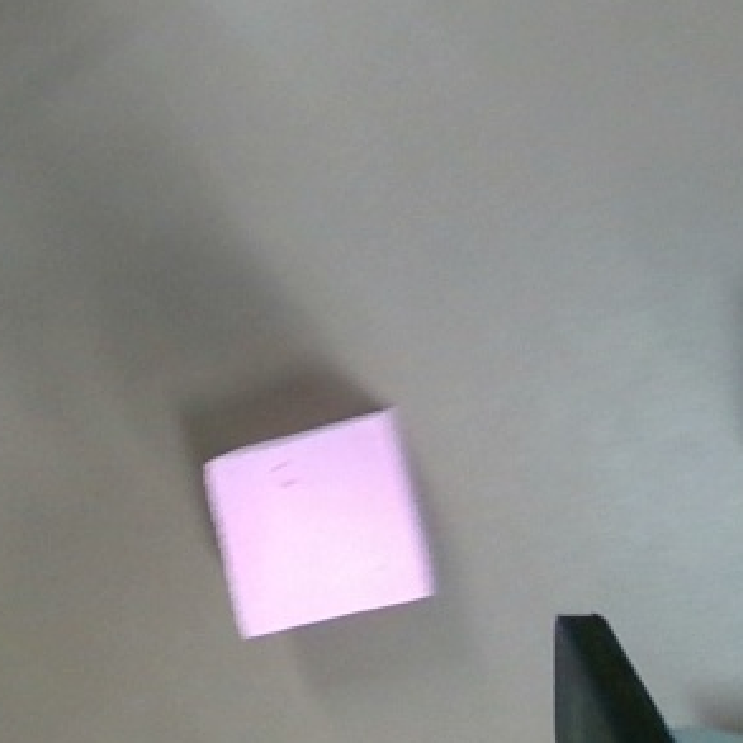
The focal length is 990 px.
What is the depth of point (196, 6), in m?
0.404
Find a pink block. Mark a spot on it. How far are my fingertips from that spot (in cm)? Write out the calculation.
Where the fingertips would meet: at (267, 630), depth ≈ 16.4 cm
Pink block: at (318, 523), depth ≈ 32.2 cm
Forward = object depth - fingertip depth = 32.2 - 16.4 = 15.8 cm
Right of the fingertips ≈ 0.6 cm
Down from the fingertips ≈ 2.2 cm
Total distance = sqrt(forward^2 + right^2 + down^2) = sqrt(15.8^2 + 0.6^2 + 2.2^2) = 16.0 cm
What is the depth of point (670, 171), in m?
0.377
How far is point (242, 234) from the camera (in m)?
0.394
